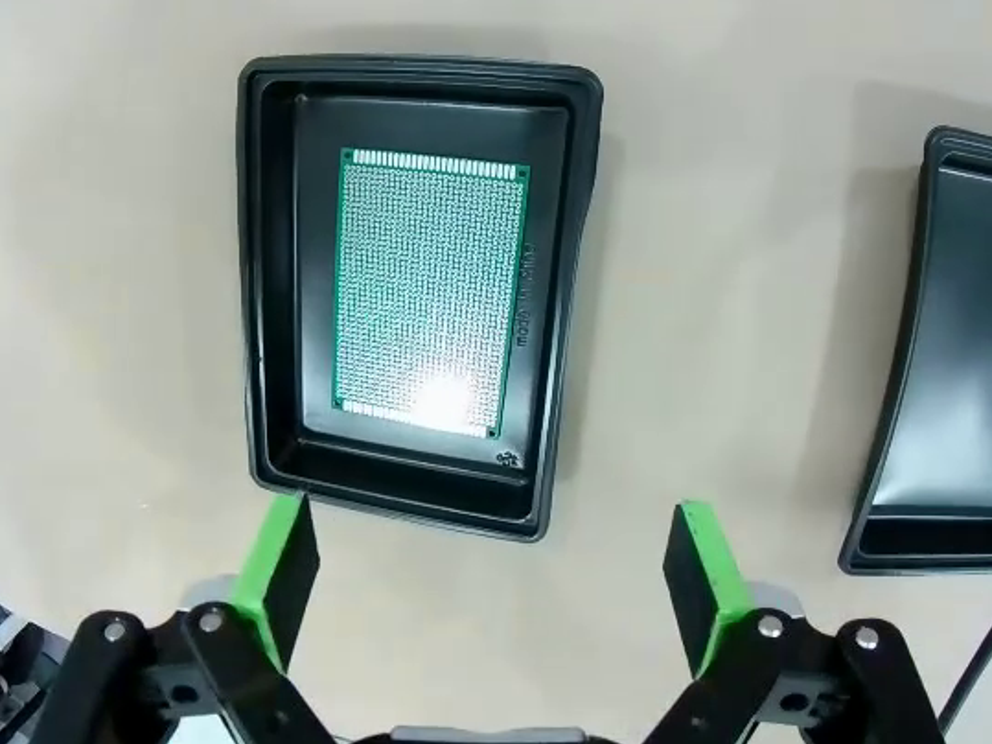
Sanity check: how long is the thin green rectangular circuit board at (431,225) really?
118 mm
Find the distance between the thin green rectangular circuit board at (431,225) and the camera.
265 mm
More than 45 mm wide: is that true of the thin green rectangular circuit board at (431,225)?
Yes
